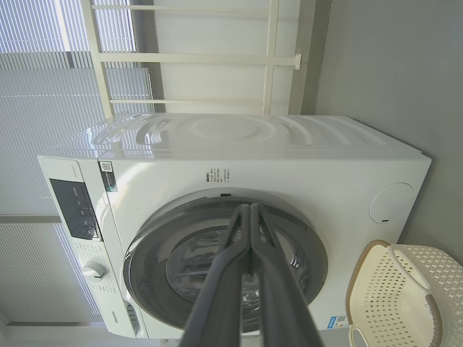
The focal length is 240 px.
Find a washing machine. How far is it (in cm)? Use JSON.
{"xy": [320, 159], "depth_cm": 43.0}
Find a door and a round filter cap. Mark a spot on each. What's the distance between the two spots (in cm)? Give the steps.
Door: pixel (147, 251), depth ≈ 46.4 cm
Round filter cap: pixel (391, 203), depth ≈ 49.7 cm
Gap in the image plane ≈ 51.4 cm
Depth gap = 49.7 - 46.4 = 3.3 cm
Total distance = √(gap in the image plane² + depth gap²) = √(51.4² + 3.3²) = 51.5 cm
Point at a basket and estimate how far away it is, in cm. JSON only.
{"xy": [441, 289], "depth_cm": 34.6}
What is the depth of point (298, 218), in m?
0.439
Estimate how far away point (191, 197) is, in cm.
43.6
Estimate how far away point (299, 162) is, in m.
0.428
